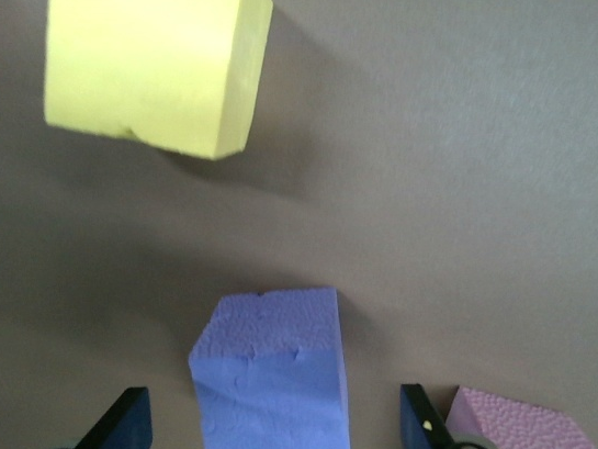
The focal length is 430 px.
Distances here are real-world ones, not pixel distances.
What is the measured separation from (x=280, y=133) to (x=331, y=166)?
28mm

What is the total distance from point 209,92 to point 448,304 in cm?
14.9

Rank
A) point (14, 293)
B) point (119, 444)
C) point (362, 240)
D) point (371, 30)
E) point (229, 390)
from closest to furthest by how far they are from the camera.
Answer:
1. point (119, 444)
2. point (229, 390)
3. point (371, 30)
4. point (362, 240)
5. point (14, 293)

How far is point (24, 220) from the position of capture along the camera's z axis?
212 mm

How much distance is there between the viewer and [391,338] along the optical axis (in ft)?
0.696

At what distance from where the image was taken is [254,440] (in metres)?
0.155

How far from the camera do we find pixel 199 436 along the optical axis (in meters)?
0.233

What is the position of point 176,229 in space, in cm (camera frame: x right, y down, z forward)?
(-6.0, 0.3, 20.7)

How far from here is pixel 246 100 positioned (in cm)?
16.9

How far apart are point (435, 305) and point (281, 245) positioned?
8.1cm

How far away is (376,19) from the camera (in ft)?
0.589

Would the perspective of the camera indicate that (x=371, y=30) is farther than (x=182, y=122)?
Yes

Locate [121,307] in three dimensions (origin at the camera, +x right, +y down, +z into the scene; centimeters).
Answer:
(-9.2, 4.3, 21.9)

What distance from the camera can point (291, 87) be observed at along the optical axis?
0.618 feet

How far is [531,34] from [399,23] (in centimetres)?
5.5

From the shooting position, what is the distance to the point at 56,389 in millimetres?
233

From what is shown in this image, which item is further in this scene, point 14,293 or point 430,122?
point 14,293
